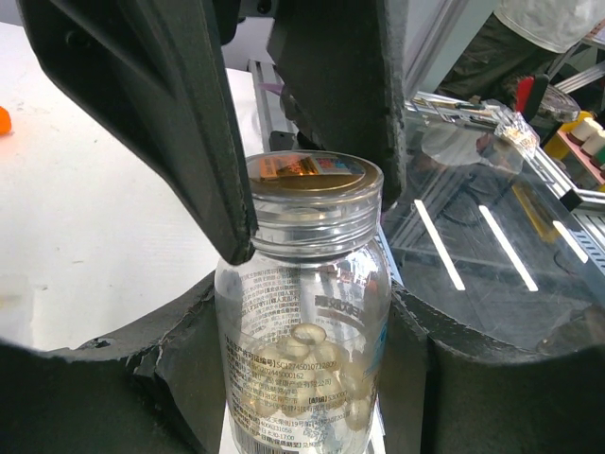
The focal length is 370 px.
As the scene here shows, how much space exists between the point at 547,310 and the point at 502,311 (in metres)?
0.07

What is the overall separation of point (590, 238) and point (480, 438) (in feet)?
2.14

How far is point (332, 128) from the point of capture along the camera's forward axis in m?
0.12

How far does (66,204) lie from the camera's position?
322 millimetres

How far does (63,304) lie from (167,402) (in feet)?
0.80

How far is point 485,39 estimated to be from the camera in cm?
140.4

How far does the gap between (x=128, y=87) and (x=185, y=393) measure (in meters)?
0.08

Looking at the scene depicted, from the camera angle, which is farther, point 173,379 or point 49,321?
point 49,321

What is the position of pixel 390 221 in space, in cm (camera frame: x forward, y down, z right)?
(44.6, -1.1, 10.6)

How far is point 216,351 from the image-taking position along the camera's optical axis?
4.22 inches

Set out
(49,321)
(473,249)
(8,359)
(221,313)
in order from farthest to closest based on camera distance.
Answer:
(473,249)
(49,321)
(221,313)
(8,359)

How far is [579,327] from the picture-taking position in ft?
1.37

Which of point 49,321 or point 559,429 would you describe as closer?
point 559,429

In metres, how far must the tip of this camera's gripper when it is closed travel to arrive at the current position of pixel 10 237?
0.27

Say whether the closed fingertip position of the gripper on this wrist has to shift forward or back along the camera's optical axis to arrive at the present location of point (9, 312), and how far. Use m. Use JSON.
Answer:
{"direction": "forward", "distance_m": 0.102}

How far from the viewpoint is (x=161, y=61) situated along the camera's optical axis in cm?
6.7

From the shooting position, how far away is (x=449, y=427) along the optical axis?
0.06 meters

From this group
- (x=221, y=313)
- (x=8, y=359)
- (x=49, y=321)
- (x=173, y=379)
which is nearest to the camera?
(x=8, y=359)

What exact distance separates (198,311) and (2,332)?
0.23 meters

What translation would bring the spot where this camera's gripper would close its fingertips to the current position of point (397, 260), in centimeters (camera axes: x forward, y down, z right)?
(25.3, 1.4, 10.3)

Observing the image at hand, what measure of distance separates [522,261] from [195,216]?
49.4cm

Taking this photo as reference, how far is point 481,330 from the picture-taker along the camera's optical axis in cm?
37.2

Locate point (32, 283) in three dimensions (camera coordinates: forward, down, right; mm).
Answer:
(269, 39, -198)

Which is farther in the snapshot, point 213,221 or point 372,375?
point 372,375

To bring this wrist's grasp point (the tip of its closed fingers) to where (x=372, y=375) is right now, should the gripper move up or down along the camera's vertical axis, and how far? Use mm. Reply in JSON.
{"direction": "down", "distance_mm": 22}

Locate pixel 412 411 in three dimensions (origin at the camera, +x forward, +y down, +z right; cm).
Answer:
(8.0, 4.0, 2.4)

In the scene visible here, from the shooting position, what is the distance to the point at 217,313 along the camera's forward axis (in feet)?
0.34
